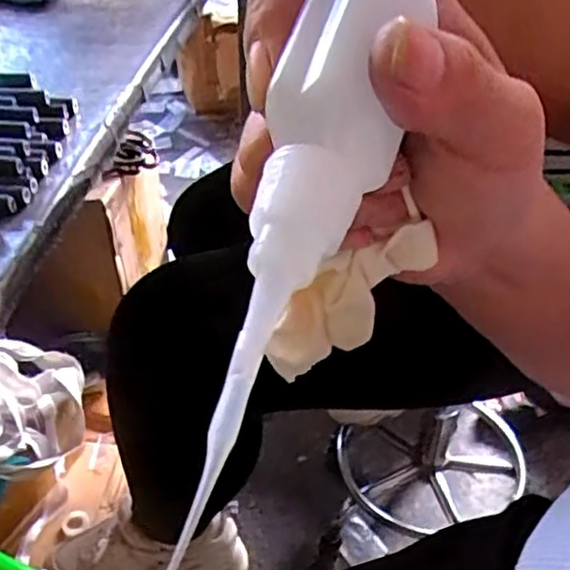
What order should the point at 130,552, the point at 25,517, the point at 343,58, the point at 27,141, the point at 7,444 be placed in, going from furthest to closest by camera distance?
the point at 25,517
the point at 7,444
the point at 130,552
the point at 27,141
the point at 343,58

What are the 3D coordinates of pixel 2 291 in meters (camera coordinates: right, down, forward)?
(-0.124, 0.003, 0.308)

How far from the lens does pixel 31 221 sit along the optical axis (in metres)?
0.34

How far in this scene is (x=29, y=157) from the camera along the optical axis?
0.37 meters

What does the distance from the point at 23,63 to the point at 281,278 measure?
1.395ft

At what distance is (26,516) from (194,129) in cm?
145.4

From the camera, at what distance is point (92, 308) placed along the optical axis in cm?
113.8

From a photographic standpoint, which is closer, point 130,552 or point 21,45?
point 21,45

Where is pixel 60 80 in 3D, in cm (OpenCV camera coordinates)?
(-14.8, -13.4, 47.2)

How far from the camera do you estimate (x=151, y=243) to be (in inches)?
49.98

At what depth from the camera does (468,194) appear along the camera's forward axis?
20.5 cm

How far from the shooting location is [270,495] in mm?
1097

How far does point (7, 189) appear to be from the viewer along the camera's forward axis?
13.72 inches

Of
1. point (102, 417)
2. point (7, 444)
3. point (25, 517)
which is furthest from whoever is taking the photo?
point (102, 417)

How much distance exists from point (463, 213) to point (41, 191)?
23.4cm

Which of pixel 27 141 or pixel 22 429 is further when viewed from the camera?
pixel 22 429

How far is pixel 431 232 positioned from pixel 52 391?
80.2 centimetres

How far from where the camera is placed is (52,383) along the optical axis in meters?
0.92

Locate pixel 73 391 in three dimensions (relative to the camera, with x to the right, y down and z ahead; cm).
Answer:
(-29.5, 15.0, 96.5)

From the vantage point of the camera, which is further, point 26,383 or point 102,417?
point 102,417

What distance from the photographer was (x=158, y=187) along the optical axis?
1795 mm

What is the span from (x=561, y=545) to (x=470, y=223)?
0.24 metres
